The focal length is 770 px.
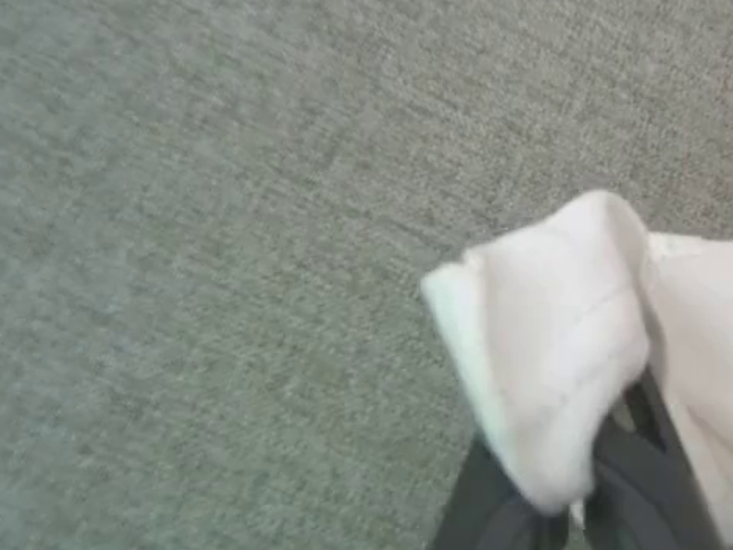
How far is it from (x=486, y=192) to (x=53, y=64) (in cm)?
6.7

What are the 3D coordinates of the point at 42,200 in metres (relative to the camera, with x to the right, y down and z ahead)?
(-0.044, -0.011, 0.127)

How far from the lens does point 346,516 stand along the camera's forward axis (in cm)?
11.8

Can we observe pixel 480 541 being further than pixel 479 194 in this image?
No

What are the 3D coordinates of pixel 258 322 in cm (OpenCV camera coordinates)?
(-1.5, 0.7, 12.3)

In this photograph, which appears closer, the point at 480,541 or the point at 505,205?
the point at 480,541

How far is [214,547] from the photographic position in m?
0.118

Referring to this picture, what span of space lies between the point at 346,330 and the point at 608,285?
5.1 cm

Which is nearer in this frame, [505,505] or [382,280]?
[505,505]

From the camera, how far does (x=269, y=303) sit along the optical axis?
0.407 feet

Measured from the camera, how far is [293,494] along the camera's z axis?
0.119 meters

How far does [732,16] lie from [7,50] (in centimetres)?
12.4

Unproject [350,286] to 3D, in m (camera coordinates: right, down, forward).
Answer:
(-0.002, 0.002, 0.125)

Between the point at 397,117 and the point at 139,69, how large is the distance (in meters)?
0.039

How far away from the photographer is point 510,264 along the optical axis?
81 mm

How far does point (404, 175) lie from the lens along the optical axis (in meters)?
0.129

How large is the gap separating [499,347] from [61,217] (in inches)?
2.99

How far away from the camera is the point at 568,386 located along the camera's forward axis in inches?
2.94

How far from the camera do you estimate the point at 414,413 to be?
121mm

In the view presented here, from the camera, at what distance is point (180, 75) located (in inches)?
5.16

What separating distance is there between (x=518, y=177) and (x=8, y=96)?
0.076 metres
